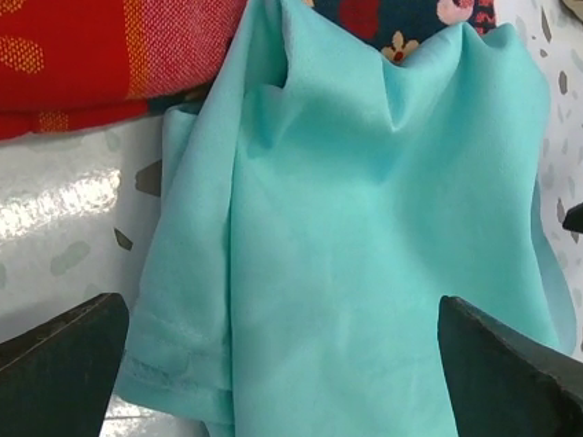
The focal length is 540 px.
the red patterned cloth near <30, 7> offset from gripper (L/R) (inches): left 2.4
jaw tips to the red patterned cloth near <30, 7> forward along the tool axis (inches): 1.9
